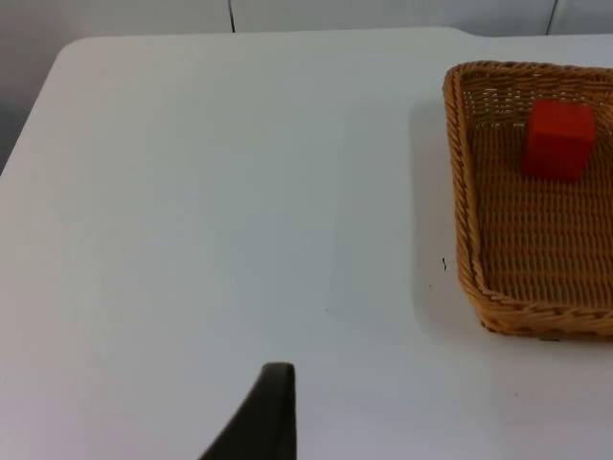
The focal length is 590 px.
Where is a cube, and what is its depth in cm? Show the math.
Location: (560, 138)
Edge pixels: (553, 178), (566, 102)
Apparent span = √((566 − 553)² + (178 − 102)²) = 77 px
True span ≈ 6.9 cm
Distance from the camera = focal length × true span / apparent span = 590 × 6.9 / 77 = 52.9 cm
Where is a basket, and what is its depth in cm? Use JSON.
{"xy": [534, 237], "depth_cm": 50.5}
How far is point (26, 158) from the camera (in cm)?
61.6
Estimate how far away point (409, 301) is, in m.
0.48
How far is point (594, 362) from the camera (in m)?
0.44
